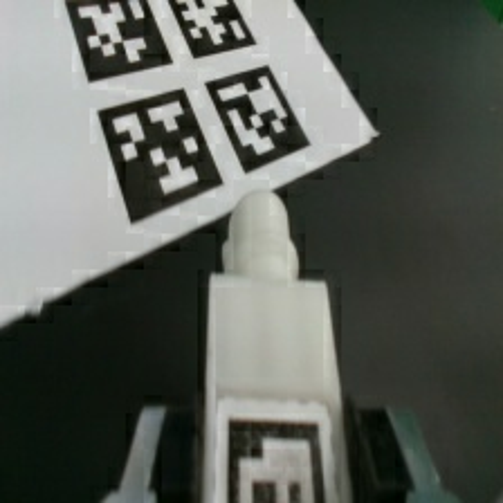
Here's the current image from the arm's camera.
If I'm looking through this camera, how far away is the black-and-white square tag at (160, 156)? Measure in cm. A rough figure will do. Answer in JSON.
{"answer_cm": 18}
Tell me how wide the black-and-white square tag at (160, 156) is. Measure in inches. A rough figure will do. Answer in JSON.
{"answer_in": 2}
